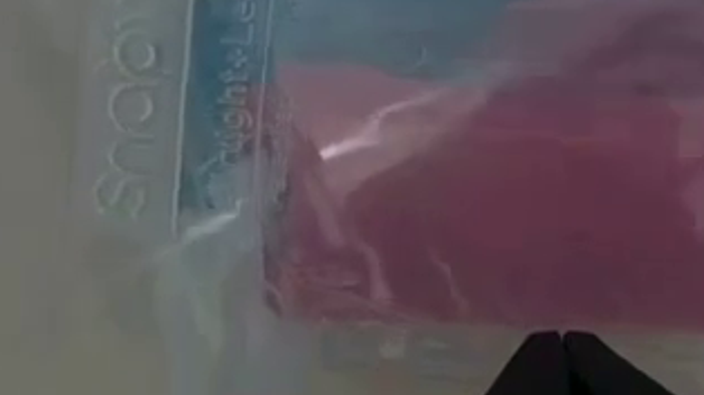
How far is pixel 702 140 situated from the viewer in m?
0.14

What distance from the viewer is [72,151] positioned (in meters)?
0.18

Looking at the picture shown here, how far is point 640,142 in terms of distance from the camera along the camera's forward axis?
0.14 m

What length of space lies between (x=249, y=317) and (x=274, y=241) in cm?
1.8

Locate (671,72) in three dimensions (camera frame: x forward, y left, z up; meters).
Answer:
(0.143, -0.066, 0.026)

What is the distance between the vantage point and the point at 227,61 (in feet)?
0.56

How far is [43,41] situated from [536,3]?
4.38 inches

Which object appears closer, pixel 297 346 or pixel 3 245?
pixel 297 346

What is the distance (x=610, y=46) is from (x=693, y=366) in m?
0.07

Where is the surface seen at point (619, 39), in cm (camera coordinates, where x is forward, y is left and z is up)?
(14.6, -5.5, 3.3)

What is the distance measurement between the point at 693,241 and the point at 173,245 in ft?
0.37

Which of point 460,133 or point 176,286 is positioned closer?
point 460,133

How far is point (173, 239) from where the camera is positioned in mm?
173

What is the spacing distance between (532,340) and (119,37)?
4.81 inches

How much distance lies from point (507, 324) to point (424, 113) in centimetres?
4.7

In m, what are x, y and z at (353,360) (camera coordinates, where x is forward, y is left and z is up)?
(0.159, -0.001, -0.035)

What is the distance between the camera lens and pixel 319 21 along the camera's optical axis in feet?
0.54

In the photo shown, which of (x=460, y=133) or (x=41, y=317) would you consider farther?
(x=41, y=317)

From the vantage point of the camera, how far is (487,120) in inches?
5.90

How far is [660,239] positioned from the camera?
0.14 m

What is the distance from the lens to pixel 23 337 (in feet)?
0.60
